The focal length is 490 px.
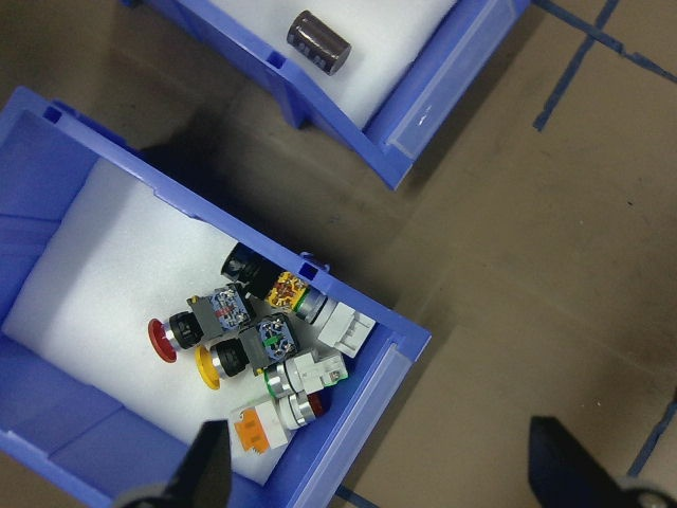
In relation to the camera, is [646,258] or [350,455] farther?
[646,258]

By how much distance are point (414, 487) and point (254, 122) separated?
361mm

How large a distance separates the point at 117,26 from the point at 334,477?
43.3 cm

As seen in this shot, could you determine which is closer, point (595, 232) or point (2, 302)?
point (2, 302)

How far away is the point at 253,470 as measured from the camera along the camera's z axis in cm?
41.1

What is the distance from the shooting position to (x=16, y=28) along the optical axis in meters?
0.44

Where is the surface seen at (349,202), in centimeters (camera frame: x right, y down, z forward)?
(0.6, -4.6, 44.4)

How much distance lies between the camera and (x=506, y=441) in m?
0.44

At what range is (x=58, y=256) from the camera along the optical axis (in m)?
0.41

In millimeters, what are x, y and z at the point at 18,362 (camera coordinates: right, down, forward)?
(-257, 87, 386)

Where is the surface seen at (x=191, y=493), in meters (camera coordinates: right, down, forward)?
(-0.034, 0.054, 0.110)

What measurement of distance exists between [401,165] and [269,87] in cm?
12.6

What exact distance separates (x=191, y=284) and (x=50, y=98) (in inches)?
8.58

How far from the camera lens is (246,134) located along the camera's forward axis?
443mm

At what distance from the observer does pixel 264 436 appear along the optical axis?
1.256 ft

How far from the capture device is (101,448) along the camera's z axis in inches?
13.59

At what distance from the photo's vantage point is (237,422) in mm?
385

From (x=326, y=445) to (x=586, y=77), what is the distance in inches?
15.49

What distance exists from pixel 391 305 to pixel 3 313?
329mm

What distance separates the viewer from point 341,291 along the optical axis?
0.31m

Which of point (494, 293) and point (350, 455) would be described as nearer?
point (350, 455)
